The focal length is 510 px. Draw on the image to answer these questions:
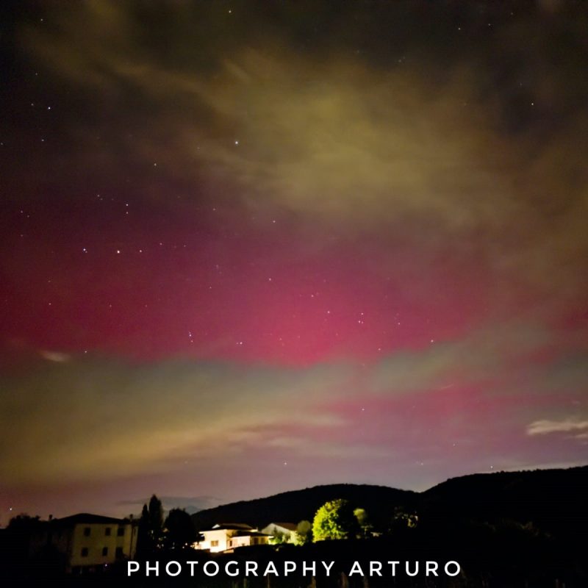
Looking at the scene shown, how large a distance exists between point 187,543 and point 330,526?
26654 mm

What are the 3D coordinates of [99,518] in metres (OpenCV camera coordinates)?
(-24.91, 28.77, 64.88)

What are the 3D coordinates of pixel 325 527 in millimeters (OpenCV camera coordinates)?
(3794, 28344, 61500)

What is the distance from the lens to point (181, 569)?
3309 centimetres

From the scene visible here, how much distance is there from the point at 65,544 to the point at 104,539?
4679mm

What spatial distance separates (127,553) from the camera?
65.9 meters

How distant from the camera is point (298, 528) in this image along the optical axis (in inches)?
2872

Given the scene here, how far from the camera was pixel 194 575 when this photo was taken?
32000mm

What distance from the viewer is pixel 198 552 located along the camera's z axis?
58.8 meters

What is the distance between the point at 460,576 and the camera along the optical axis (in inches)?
770

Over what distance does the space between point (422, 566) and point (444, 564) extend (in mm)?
2053

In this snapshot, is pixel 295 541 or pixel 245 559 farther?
pixel 295 541

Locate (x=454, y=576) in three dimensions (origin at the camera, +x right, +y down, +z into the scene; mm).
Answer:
(5773, 10160, 18203)

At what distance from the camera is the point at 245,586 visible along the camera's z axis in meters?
22.2

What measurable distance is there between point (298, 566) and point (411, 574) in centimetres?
1381

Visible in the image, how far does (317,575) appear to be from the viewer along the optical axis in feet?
88.9

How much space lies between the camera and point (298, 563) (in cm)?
3384

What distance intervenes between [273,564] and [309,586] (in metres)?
10.3

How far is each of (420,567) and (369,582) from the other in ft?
10.2
